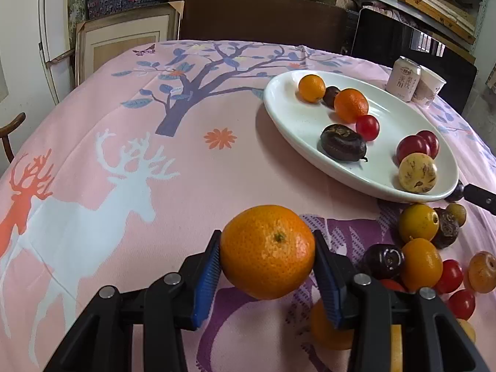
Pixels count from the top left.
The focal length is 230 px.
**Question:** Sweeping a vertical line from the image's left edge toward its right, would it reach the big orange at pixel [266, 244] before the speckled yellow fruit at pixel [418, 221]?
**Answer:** yes

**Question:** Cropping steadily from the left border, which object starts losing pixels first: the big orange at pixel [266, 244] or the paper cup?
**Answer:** the big orange

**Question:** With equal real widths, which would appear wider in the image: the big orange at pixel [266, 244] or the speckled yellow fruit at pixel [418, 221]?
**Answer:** the big orange

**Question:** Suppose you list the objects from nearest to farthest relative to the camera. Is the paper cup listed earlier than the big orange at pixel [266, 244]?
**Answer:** no

